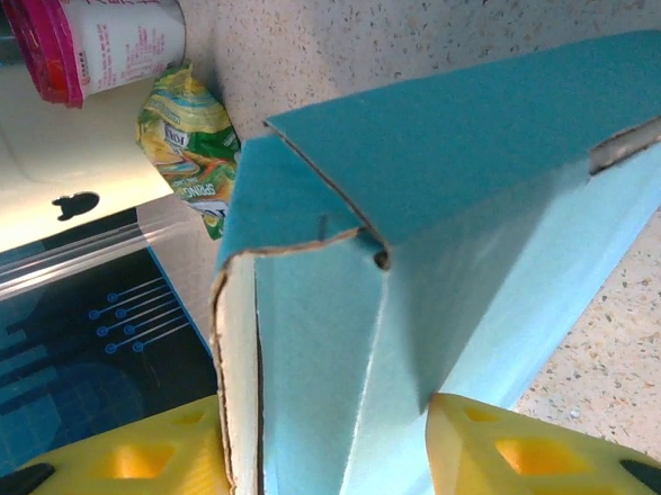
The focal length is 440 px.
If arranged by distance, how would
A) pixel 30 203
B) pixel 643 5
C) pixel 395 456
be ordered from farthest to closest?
pixel 30 203 > pixel 643 5 > pixel 395 456

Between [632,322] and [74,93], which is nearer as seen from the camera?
[632,322]

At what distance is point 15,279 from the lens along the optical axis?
29.04 inches

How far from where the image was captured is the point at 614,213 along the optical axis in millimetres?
110

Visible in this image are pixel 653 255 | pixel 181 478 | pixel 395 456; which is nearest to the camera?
pixel 181 478

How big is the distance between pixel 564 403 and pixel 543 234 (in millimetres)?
148

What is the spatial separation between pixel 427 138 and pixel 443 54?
0.422ft

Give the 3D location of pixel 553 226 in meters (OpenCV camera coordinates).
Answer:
(0.043, -0.004, 0.086)

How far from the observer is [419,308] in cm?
6.6

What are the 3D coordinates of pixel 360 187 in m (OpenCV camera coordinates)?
(0.004, -0.008, 0.062)

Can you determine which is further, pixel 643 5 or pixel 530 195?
pixel 643 5

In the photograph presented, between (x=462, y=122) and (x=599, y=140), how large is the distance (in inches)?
0.97

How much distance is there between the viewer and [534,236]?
82 mm

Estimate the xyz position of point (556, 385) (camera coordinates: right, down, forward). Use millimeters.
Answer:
(101, 62, 196)

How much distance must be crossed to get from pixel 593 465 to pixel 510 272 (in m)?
0.035

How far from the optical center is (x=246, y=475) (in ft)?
0.270

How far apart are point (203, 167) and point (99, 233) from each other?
566 millimetres

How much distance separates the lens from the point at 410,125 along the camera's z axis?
0.255 ft

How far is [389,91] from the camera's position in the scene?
0.088m

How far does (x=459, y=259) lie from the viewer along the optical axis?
66mm

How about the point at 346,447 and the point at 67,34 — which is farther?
the point at 67,34

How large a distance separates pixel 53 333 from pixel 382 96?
82.0 cm

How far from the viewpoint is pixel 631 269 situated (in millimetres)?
153
